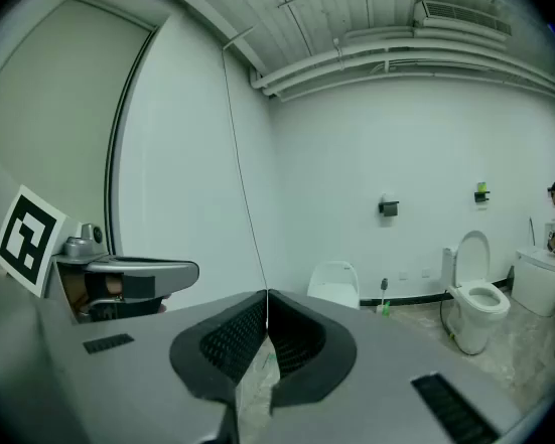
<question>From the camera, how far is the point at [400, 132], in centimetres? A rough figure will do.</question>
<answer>122 centimetres</answer>
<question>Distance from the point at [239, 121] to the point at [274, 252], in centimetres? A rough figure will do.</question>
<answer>127 centimetres</answer>
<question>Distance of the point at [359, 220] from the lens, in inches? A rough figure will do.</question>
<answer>59 inches</answer>
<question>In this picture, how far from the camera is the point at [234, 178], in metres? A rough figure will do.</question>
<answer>1.05 metres</answer>
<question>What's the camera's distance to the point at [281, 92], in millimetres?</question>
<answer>1579 millimetres</answer>
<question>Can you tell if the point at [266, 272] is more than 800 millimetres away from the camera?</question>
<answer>Yes</answer>
